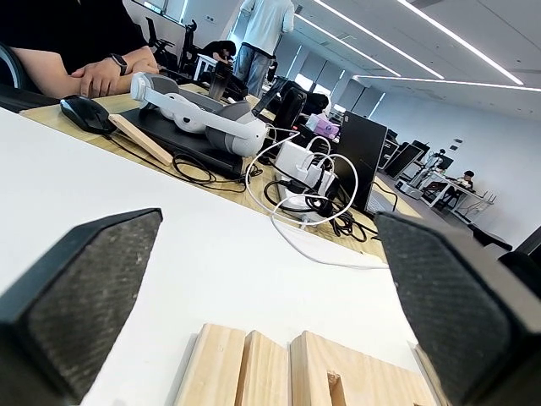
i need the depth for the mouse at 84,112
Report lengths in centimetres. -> 45.3 cm
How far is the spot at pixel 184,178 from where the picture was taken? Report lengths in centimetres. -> 47.0 cm
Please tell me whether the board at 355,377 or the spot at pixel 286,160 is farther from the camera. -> The spot at pixel 286,160
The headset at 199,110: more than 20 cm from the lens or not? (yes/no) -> Yes
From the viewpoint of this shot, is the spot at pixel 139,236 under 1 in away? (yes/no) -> No
